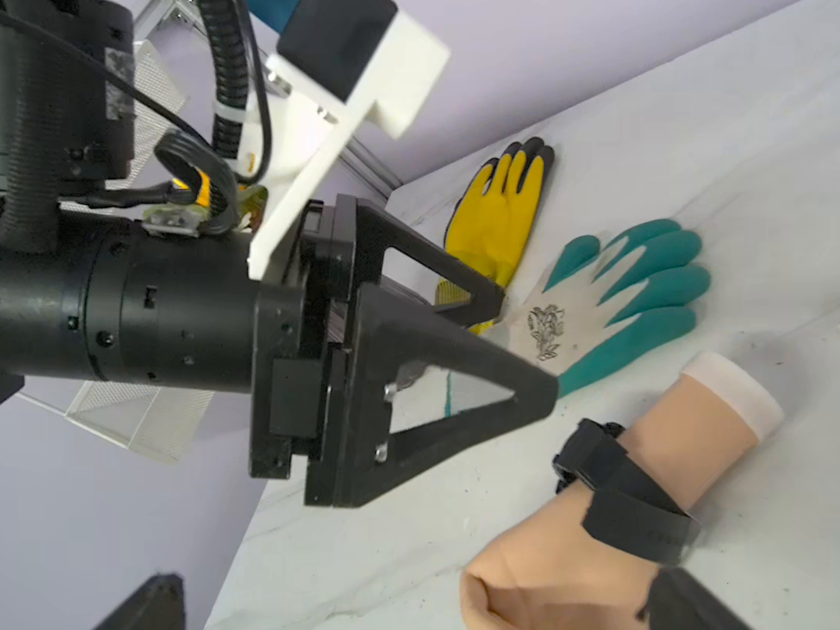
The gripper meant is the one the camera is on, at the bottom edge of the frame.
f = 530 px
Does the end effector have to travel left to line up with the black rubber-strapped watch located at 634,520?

No.

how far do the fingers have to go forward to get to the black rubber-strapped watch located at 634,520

112 millimeters or so.

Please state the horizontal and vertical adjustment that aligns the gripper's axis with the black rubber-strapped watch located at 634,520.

The gripper should go 102 millimeters right and 104 millimeters down.

